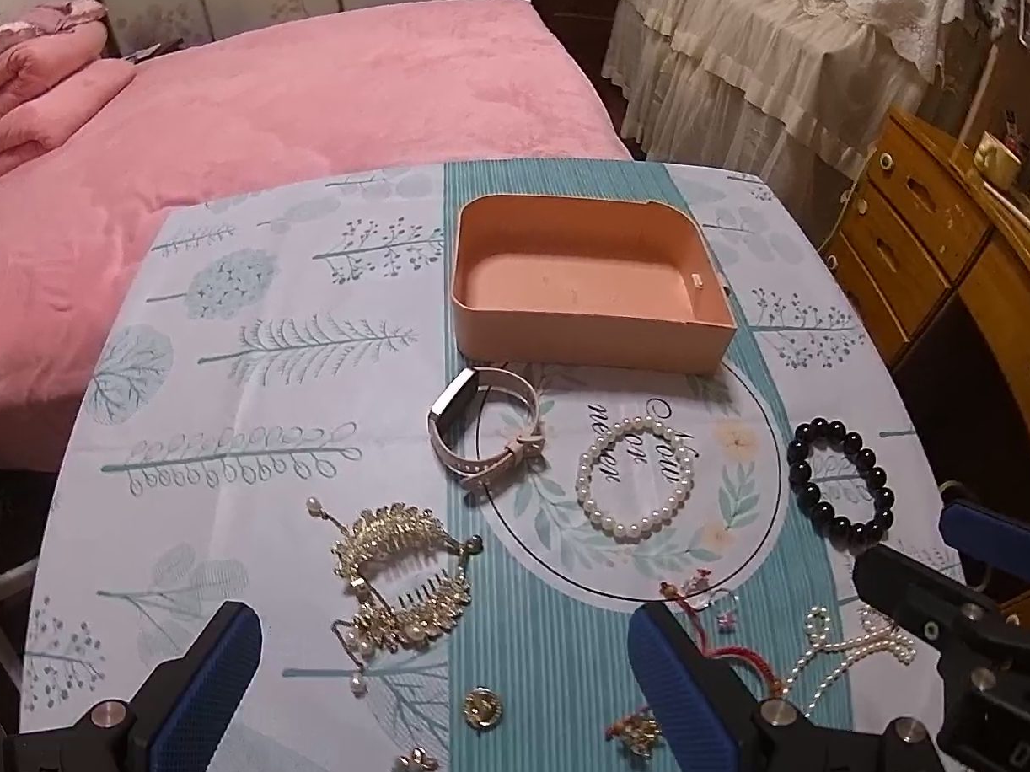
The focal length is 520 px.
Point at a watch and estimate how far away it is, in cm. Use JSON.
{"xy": [475, 473], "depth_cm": 28.6}
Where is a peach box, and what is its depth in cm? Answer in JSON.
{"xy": [555, 279], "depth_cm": 36.3}
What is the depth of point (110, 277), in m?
0.63
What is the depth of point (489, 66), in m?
0.89
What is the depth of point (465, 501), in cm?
28.5
